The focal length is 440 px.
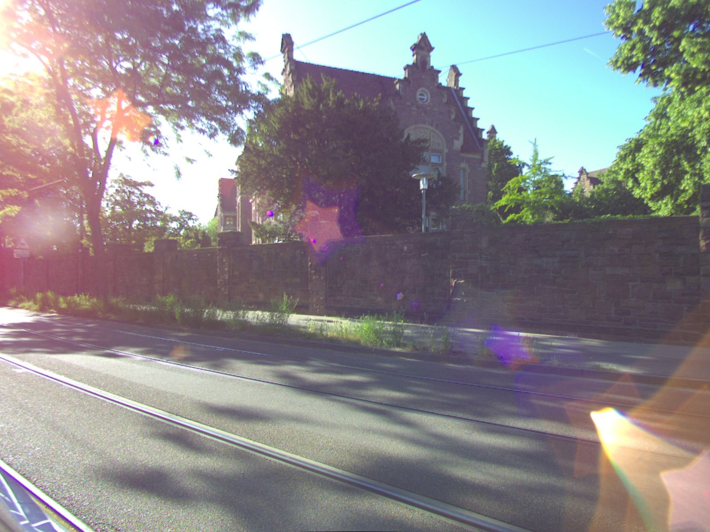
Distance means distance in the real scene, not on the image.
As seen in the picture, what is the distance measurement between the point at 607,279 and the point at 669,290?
1007 mm

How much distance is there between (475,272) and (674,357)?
165 inches

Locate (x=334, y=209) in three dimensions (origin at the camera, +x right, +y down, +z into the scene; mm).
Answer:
(-969, -2595, 20640)

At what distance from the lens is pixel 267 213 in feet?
73.7

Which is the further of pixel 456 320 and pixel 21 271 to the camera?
pixel 21 271

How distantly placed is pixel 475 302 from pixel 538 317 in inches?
54.5

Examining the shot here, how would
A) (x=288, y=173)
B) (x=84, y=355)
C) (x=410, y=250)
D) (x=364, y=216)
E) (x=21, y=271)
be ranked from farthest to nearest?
1. (x=21, y=271)
2. (x=288, y=173)
3. (x=364, y=216)
4. (x=410, y=250)
5. (x=84, y=355)

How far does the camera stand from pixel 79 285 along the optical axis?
82.8 feet

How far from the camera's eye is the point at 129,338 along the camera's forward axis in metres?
10.7

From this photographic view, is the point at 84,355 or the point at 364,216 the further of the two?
the point at 364,216

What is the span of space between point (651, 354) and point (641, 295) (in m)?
1.53

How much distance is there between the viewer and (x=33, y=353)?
864 centimetres

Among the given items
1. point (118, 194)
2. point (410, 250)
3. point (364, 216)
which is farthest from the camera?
point (118, 194)

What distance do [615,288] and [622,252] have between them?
0.68 m

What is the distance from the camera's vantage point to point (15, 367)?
7130 millimetres

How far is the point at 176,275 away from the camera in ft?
61.0

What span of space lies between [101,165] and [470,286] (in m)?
12.4

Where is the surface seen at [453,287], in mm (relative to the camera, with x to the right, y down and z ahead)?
(2352, 514, 10591)

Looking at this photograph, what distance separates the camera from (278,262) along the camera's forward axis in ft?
48.0

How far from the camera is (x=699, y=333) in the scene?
767 centimetres

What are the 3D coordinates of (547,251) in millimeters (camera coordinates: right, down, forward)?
(4056, -301, 9323)

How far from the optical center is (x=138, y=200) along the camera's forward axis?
44.2 m

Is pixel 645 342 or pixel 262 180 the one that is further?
pixel 262 180
